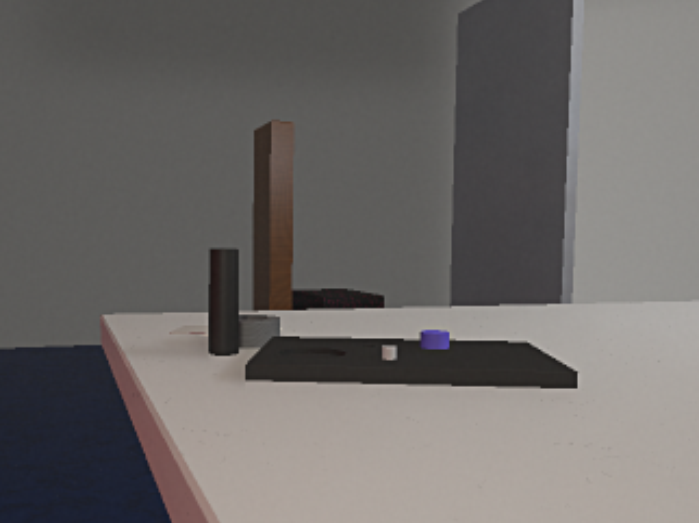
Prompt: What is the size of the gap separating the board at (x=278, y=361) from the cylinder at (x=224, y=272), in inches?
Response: About 0.8 inches

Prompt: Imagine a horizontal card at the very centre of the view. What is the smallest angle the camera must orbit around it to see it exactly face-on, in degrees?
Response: About 89 degrees

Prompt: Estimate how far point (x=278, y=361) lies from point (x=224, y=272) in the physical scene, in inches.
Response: About 3.7 inches

